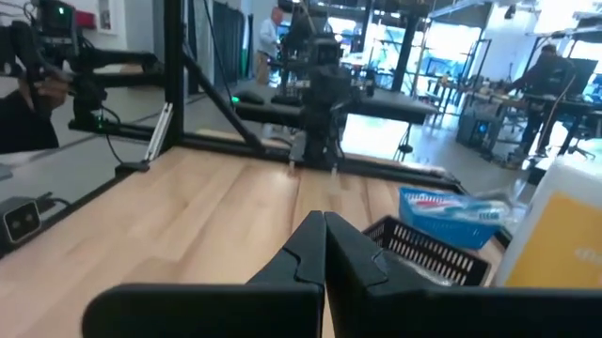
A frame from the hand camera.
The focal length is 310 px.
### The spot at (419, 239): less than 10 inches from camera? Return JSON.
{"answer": false}

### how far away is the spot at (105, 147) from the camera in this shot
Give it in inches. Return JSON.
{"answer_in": 29.8}

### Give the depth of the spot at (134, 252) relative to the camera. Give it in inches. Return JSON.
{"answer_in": 15.8}

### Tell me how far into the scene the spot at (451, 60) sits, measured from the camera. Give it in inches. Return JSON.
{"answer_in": 164.6}

